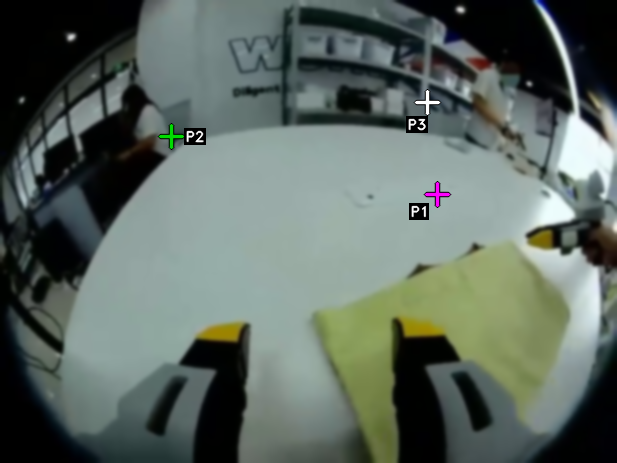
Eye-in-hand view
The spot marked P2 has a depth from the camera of 1350 mm.
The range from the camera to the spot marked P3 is 2358 mm.
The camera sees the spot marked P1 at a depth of 346 mm.
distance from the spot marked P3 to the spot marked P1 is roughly 3198 mm
